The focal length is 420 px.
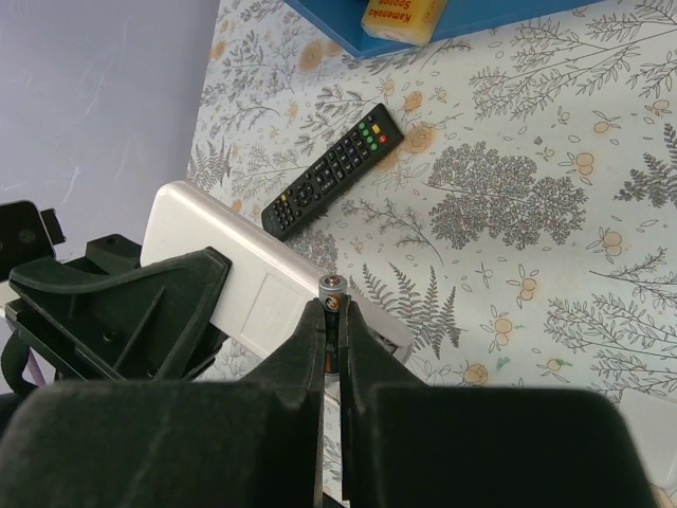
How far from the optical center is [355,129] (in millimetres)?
410

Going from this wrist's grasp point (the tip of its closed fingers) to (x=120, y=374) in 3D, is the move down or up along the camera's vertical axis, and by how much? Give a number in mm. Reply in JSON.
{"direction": "down", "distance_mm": 36}

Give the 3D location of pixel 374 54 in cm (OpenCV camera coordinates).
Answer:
(3.7, -21.0, 42.5)

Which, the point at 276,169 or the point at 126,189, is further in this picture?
the point at 126,189

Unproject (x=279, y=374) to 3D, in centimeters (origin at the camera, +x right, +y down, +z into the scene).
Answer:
(-1.2, 2.3, 8.4)

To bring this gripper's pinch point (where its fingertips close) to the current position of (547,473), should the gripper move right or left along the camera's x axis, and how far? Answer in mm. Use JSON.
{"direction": "right", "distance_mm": 17}

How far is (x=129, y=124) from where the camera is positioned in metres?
0.615

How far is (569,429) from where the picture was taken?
0.032 m

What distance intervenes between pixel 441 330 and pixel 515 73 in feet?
0.708

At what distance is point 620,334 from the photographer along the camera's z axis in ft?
0.866

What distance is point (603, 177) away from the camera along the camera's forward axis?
0.281m

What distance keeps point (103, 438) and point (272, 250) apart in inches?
5.67

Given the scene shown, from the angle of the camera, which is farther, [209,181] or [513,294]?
[209,181]

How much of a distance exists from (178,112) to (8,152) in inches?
9.44

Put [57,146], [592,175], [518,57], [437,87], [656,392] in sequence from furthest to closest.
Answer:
[57,146], [437,87], [518,57], [592,175], [656,392]

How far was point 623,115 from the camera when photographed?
27.8 centimetres

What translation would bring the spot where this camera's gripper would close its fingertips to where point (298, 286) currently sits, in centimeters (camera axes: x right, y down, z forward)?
(-1.5, -0.8, 2.2)

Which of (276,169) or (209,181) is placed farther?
(209,181)

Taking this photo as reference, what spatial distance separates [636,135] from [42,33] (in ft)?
2.167

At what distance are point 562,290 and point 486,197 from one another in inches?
3.64

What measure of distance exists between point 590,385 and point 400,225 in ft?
0.634

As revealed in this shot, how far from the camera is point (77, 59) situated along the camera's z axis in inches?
21.86

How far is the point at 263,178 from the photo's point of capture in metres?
0.524

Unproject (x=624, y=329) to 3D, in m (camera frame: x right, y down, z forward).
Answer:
(0.183, 0.045, 0.263)

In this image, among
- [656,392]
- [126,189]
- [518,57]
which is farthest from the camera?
[126,189]

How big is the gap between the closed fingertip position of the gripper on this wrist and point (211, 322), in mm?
77

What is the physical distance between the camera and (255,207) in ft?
1.730
